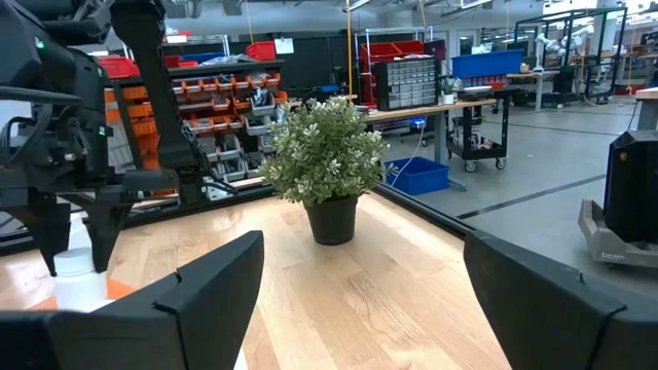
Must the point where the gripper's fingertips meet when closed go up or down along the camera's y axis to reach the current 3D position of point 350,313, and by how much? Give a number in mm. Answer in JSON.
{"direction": "down", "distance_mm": 120}

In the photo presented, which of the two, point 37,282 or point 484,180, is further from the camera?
point 484,180

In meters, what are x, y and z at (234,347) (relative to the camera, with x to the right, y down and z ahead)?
(-0.024, 0.041, 0.085)

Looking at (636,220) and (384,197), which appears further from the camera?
(636,220)

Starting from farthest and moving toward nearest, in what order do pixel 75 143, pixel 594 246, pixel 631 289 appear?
pixel 594 246
pixel 631 289
pixel 75 143

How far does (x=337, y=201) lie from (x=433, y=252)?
150mm

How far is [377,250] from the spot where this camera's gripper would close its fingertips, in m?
0.39

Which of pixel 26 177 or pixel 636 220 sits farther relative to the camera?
pixel 636 220

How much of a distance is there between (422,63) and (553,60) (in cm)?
372.1

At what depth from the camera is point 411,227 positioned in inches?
21.30

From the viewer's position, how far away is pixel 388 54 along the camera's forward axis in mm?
4433

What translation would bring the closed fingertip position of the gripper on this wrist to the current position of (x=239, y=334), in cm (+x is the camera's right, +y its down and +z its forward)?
(-3.4, 2.0, -2.3)

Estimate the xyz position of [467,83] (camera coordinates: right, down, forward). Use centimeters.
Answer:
(127.8, -95.7, 309.7)

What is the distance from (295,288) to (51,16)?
365 mm

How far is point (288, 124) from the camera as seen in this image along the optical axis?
464mm

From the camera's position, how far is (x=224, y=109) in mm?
2264

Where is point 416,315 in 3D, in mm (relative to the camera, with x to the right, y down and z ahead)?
(91, 135, 349)

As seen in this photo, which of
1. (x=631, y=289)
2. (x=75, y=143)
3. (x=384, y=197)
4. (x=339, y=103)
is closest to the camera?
(x=75, y=143)

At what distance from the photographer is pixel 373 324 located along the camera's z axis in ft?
1.12

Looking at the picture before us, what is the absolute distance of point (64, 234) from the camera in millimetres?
335

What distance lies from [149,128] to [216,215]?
6.590 feet

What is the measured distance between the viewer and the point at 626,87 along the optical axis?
5.03 m

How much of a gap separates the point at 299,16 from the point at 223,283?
5.18 meters

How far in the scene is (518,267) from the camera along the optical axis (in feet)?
0.26

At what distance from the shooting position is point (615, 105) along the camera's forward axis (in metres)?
5.20

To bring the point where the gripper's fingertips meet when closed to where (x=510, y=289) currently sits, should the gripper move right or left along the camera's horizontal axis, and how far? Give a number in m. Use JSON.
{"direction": "right", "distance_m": 0.034}

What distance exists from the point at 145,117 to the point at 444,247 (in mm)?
2408
